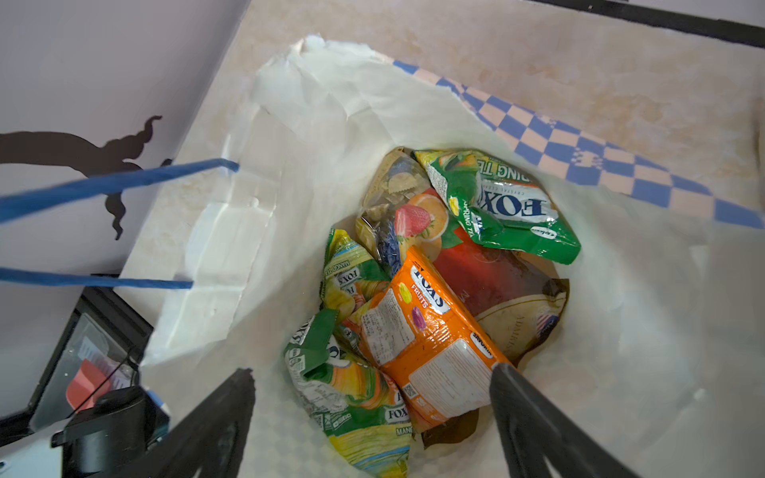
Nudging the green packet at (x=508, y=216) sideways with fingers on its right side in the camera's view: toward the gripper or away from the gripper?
toward the gripper

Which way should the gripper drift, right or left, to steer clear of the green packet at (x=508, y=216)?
left

